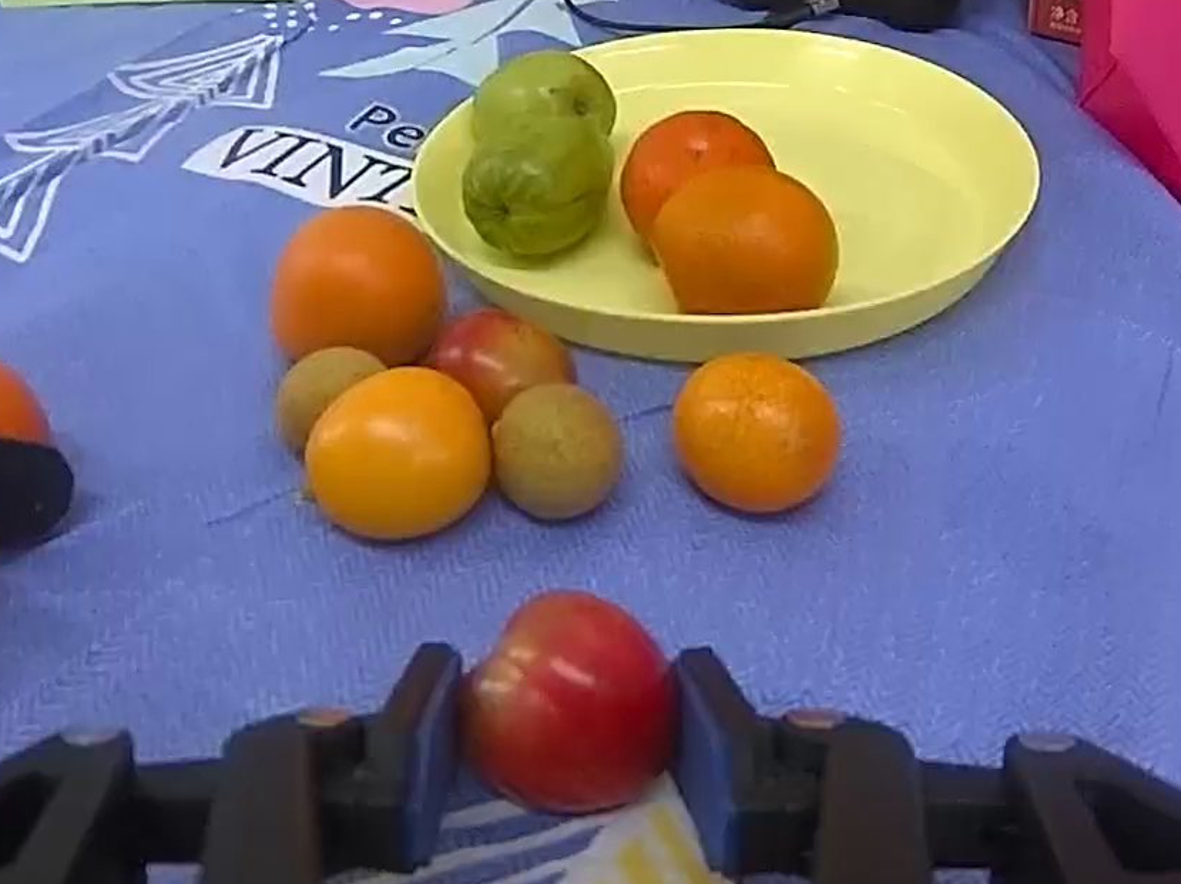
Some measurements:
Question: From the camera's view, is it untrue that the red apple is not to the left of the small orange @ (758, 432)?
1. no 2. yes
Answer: 2.

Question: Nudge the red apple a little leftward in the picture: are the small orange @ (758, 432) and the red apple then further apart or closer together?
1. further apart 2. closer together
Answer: 1.

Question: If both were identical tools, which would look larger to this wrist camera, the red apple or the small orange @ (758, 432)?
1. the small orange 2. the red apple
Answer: 2.

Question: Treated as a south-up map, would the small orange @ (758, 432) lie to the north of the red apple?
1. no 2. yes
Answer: 1.

